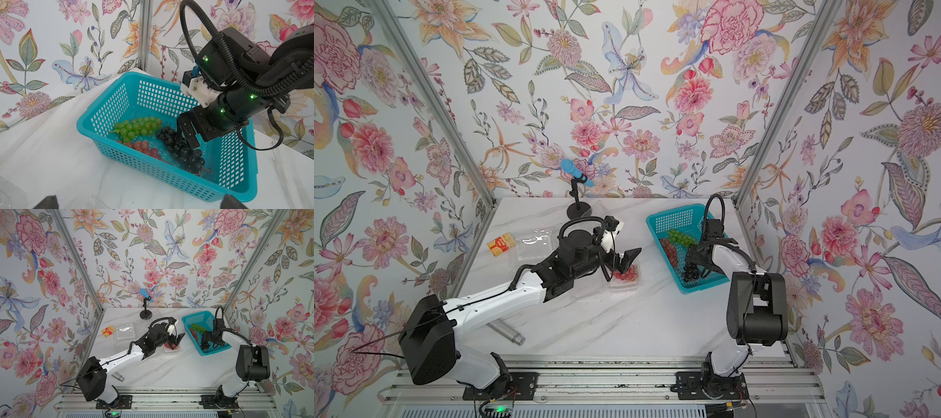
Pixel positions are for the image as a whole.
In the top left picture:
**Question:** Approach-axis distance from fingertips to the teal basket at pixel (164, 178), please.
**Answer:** About 194 mm

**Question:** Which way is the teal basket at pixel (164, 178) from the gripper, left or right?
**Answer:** Right

